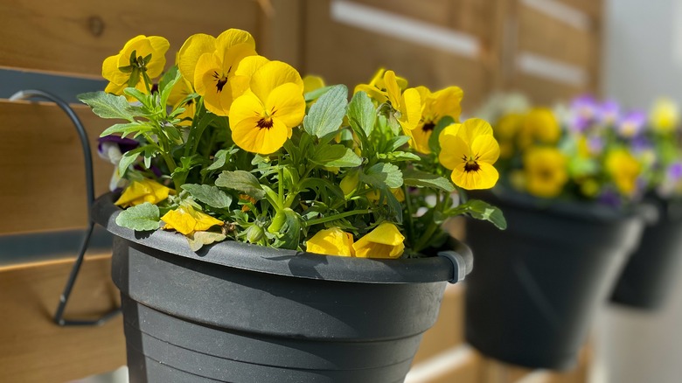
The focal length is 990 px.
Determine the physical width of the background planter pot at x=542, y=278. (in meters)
0.20 meters

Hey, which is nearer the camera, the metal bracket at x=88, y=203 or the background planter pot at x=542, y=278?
The metal bracket

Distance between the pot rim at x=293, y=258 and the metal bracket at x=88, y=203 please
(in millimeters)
176 millimeters

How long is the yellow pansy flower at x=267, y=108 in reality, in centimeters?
5 centimeters

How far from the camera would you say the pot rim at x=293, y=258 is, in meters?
0.50 meters

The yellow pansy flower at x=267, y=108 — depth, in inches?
20 inches

